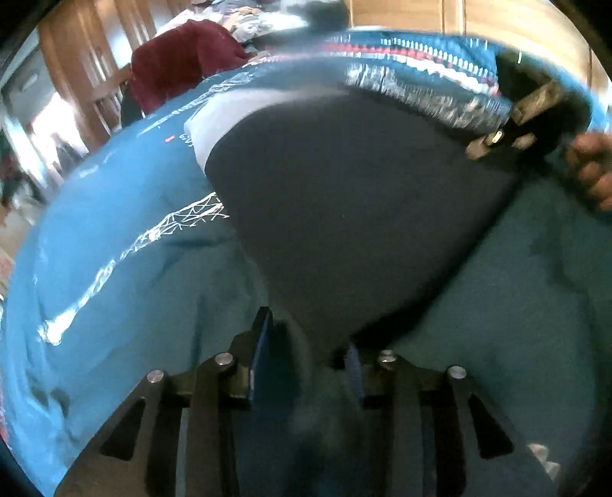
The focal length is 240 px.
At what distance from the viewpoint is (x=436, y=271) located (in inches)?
3.99

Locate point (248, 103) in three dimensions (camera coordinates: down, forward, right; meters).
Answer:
(-0.178, 0.224, -0.063)

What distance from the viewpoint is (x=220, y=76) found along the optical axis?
25.93 inches

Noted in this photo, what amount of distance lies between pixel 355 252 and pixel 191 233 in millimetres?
132

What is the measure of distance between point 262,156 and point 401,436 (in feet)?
0.57

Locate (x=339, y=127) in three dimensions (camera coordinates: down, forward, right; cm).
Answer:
(-9.9, 15.8, 2.8)

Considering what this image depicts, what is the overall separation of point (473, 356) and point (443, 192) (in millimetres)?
89

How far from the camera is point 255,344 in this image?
9.5 centimetres

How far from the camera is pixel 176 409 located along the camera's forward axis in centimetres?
6.5

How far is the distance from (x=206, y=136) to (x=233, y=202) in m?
0.13

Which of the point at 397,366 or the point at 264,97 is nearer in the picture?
the point at 397,366

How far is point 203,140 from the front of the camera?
0.706ft

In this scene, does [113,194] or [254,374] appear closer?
[254,374]

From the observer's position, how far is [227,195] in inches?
6.17

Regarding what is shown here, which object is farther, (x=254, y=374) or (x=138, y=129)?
(x=138, y=129)

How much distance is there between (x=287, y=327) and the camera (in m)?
0.13

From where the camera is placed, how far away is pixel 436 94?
0.24 meters
